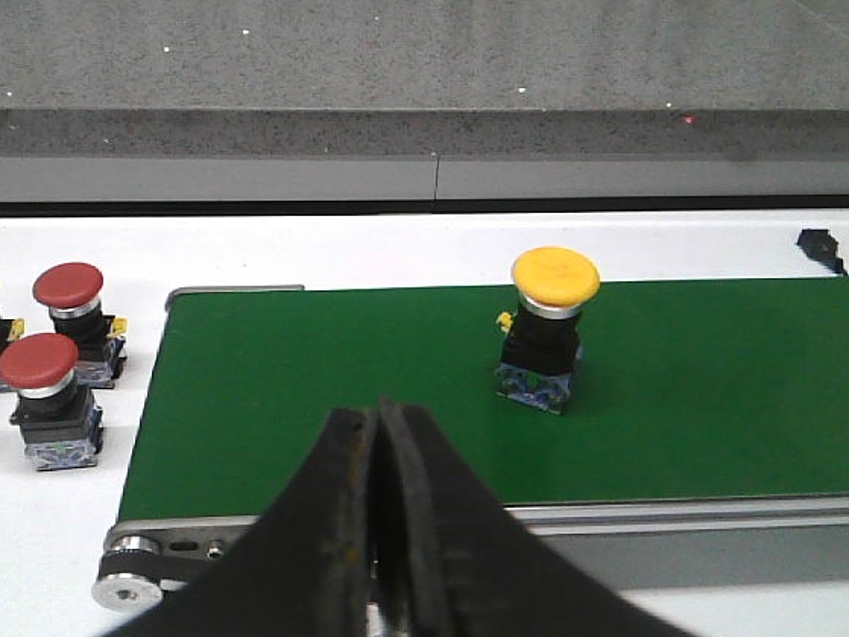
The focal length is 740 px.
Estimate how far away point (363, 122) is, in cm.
56.8
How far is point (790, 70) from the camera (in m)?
0.606
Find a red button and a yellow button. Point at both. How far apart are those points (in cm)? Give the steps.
Red button: at (69, 286), depth ~ 42.7 cm
Yellow button: at (555, 275), depth ~ 33.6 cm
Difference in the image plane ~ 25.5 cm
Depth difference = 42.7 - 33.6 = 9.1 cm
Straight-line distance = sqrt(difference in the image plane**2 + depth difference**2) = sqrt(25.5**2 + 9.1**2) = 27.1 cm
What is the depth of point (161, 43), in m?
0.651
